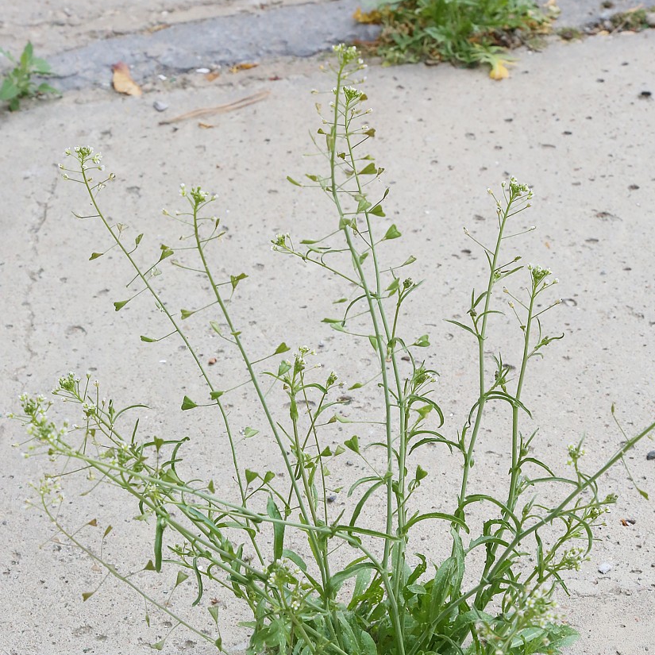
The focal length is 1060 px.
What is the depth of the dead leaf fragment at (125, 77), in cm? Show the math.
Edges: (117, 63), (138, 97)
Actual size ~ 14.9 cm
Size in pixels = sqrt((138 - 117)**2 + (97 - 63)**2) = 40 px
Distance from the camera = focal length * actual size / size in pixels = 1060 * 14.9 / 40 = 394.9 cm
